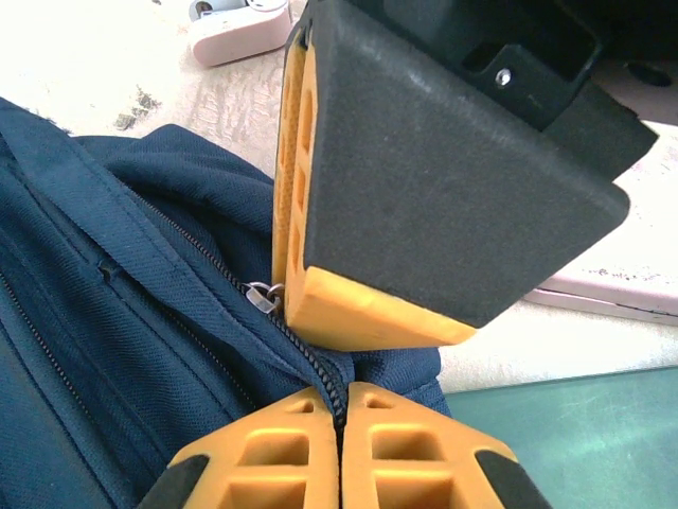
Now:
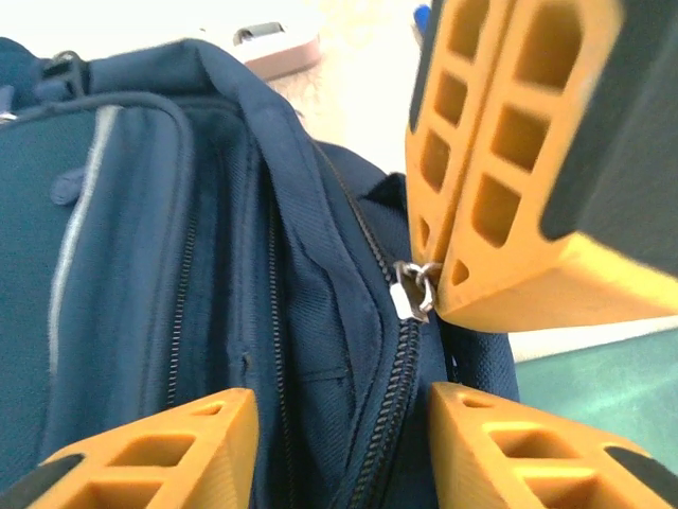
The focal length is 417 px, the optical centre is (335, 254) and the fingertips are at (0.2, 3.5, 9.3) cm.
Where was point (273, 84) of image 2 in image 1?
[236, 67]
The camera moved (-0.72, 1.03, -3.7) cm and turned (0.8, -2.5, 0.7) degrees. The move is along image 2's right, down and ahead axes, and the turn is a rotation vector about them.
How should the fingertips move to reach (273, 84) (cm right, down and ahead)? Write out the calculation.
In image 1: (236, 67)
Lens distortion: small
Without the rotation = (236, 67) rotated by (-0.8, 2.5, -0.7) degrees = (253, 77)
Parallax in x = 253 − 273 = -20 px
Pixels from centre = 253 − 335 = -82 px
Depth = (focal length × move right − pixels from centre × move ahead) ÷ parallax = (417 × (-0.72) − (-82) × (-3.7)) ÷ (-20) = (-300.24 − 303.4) ÷ (-20) = -603.64 ÷ (-20) = 30.2 cm
Right of the camera = (x − centre x) × depth ÷ focal length = (273 − 335) × 30.2 ÷ 417 = -4.5 cm
Down from the camera = (y − centre y) × depth ÷ focal length = (84 − 254) × 30.2 ÷ 417 = -12.3 cm
Offset = (right, down, depth) − fingertips = (-4.5, -12.3, 30.2) − (0.2, 3.5, 9.3) = (-4.7, -15.8, 20.9) cm
Would closing now pinch that exact spot? no
